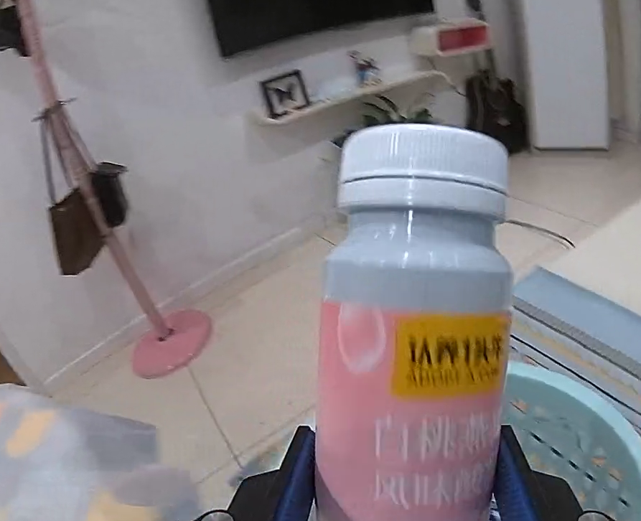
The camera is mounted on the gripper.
Compared with the spot at pixel (288, 102), is the spot at pixel (534, 517) farther from the camera? No.
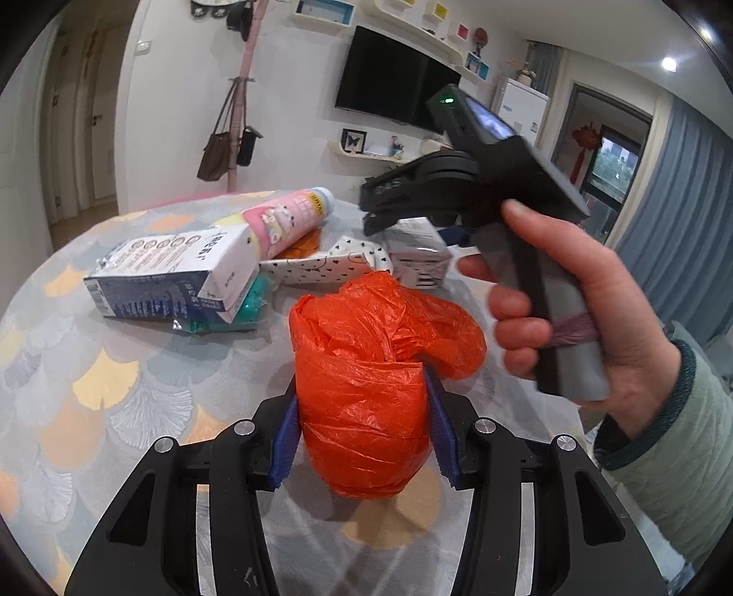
Compared with the spot at pixel (407, 266), is the spot at pixel (468, 295) farther from the camera? Yes.
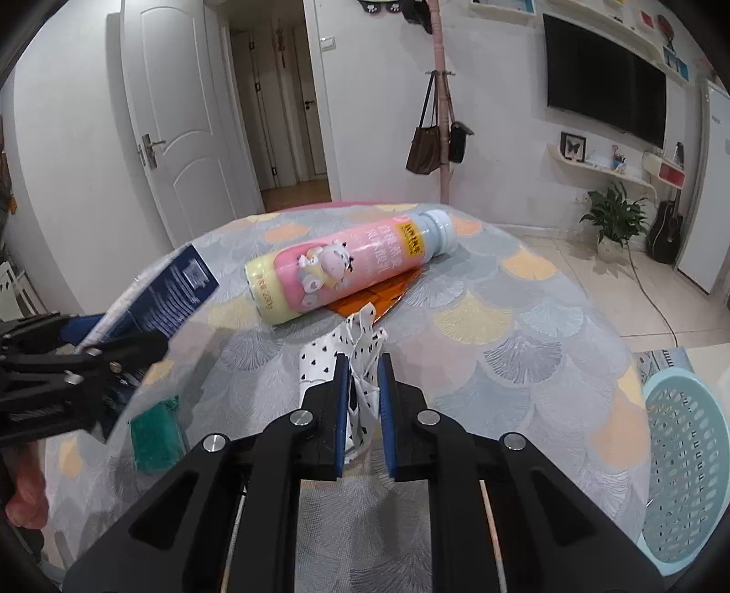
Compared with the spot at pixel (321, 180), is the spot at pixel (342, 423) farther from the camera? No.
